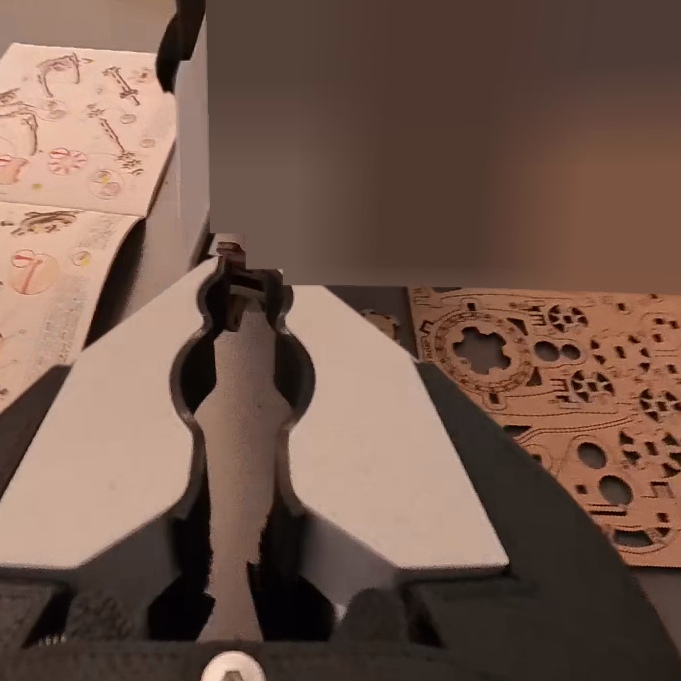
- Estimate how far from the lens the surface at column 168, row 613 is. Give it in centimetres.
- 17.8 centimetres.
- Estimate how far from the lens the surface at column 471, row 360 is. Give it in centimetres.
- 24.6 centimetres.
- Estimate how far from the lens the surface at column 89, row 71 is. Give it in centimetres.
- 33.4 centimetres.
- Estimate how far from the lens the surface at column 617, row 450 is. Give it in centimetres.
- 23.0 centimetres.
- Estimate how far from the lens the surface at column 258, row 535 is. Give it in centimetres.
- 19.6 centimetres.
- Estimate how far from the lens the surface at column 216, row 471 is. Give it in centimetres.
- 20.6 centimetres.
